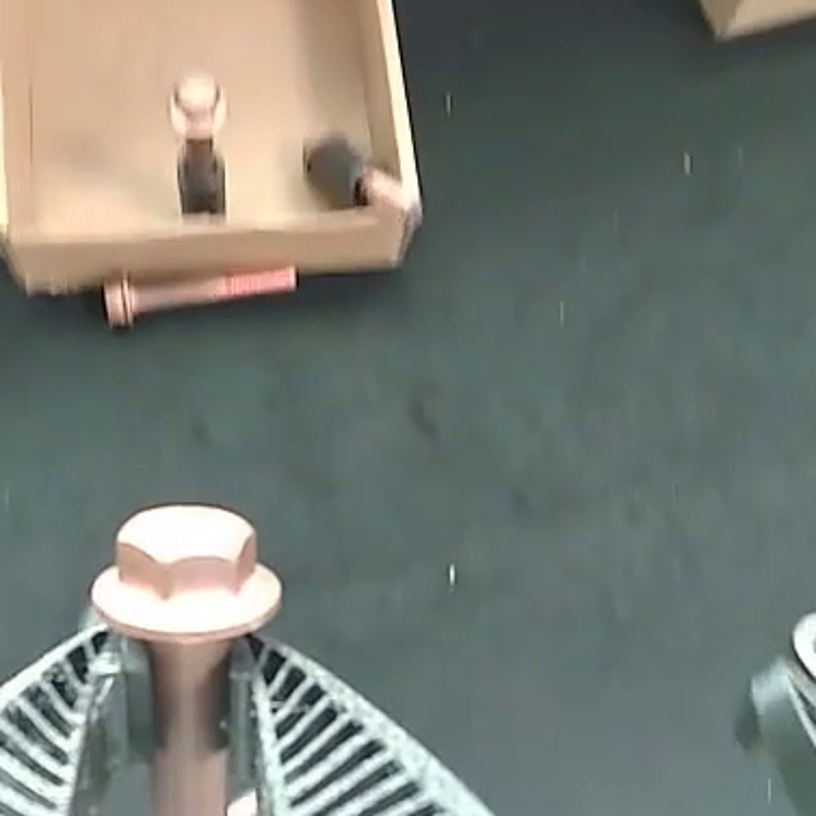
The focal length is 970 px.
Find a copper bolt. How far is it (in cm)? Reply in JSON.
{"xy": [128, 301], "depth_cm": 44.0}
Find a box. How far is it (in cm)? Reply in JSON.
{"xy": [81, 74], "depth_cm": 49.5}
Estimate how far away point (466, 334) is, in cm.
42.8
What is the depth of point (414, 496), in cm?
39.8
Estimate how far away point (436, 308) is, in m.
0.435
